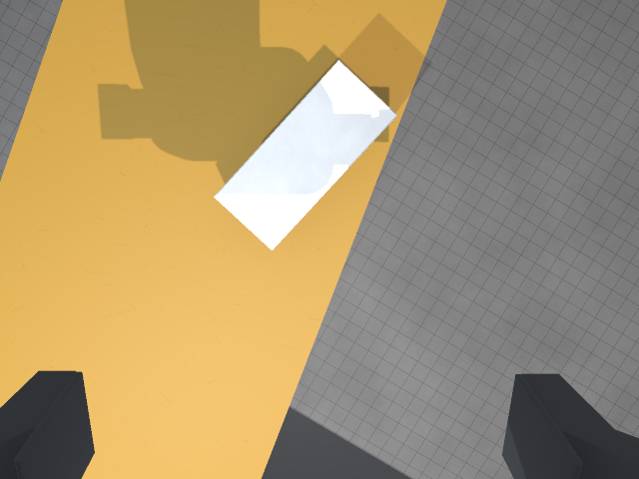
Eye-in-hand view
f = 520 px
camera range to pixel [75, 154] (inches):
15.6
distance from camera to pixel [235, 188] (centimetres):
32.1
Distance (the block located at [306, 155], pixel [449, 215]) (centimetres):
14.1
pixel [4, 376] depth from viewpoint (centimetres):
40.3
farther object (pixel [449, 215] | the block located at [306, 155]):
pixel [449, 215]
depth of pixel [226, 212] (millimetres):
400
